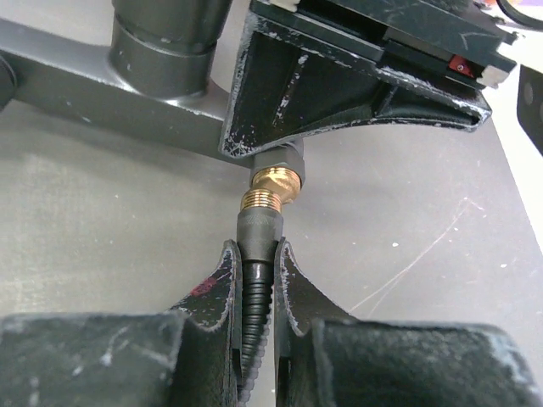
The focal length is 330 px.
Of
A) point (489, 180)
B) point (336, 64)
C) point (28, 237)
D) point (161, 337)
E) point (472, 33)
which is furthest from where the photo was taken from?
point (489, 180)

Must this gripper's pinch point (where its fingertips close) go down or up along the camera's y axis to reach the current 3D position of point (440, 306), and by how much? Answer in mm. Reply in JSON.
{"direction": "down", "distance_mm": 76}

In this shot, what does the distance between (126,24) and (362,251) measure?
234mm

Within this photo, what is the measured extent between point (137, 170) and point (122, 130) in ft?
0.128

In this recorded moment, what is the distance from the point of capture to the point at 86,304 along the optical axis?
6.85 inches

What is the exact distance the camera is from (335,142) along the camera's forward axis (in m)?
0.313

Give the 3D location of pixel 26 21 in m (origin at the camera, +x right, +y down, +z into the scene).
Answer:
(-0.151, -0.114, 0.203)

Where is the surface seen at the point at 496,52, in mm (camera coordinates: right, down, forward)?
(80, -54, 116)

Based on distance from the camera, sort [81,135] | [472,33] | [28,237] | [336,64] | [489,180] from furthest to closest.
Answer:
1. [489,180]
2. [81,135]
3. [28,237]
4. [336,64]
5. [472,33]

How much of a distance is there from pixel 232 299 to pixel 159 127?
121mm

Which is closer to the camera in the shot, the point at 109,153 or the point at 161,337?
the point at 161,337

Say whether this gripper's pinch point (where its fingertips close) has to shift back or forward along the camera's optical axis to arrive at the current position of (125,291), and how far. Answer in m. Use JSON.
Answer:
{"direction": "forward", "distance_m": 0.036}

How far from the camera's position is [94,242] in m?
0.185

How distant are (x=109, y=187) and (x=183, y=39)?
0.332 ft

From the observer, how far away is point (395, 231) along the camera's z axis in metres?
0.316

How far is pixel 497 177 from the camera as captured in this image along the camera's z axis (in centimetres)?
46.2

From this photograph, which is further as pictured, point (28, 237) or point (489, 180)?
point (489, 180)

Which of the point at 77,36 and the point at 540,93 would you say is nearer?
the point at 540,93

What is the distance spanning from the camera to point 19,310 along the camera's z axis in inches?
6.27

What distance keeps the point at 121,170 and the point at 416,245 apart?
0.889 feet

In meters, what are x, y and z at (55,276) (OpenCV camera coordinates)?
(-0.112, 0.037, 0.171)

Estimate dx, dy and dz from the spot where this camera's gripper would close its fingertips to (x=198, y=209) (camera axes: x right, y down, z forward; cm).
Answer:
(-4.5, -1.8, 7.4)

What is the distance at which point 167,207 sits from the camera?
212 mm

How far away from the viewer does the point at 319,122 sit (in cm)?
15.6

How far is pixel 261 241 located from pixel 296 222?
12.1 centimetres

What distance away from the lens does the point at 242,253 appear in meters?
0.142

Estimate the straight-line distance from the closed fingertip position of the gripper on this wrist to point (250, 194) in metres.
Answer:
0.029
